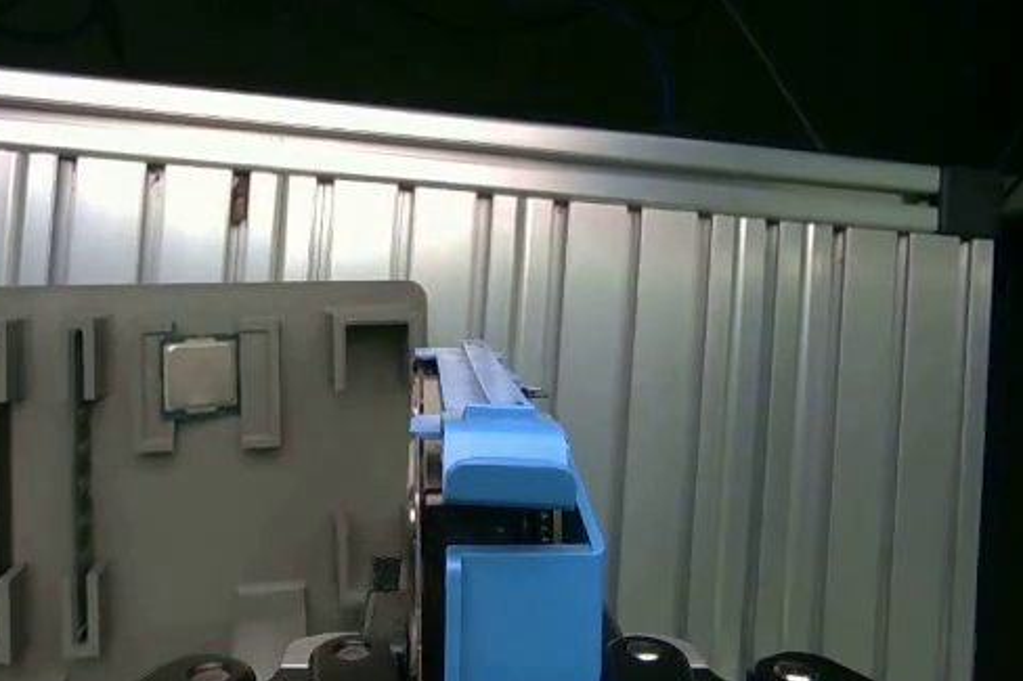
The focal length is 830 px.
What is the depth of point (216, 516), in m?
0.385
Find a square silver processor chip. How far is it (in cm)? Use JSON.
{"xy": [200, 367], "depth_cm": 37.8}
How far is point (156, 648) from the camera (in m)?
0.379
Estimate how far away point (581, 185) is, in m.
0.428
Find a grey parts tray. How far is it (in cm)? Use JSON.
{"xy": [191, 447], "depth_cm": 38.3}
